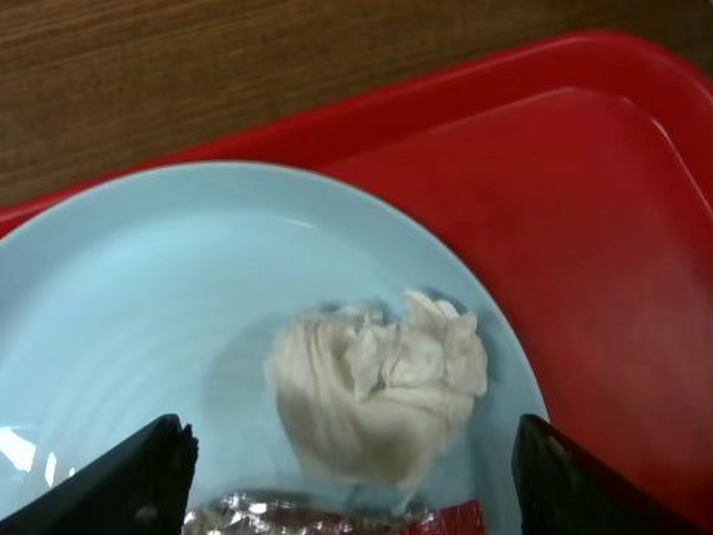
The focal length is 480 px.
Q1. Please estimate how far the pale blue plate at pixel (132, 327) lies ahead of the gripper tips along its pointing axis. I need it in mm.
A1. about 57 millimetres

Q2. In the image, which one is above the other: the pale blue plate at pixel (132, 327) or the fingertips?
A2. the pale blue plate at pixel (132, 327)

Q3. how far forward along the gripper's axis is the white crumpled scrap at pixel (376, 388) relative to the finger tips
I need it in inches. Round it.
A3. about 2 inches

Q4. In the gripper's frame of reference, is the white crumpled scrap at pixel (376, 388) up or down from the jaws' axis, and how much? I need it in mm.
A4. down: 28 millimetres

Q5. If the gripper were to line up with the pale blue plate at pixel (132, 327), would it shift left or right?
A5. left

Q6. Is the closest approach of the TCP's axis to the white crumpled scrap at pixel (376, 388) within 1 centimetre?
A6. no

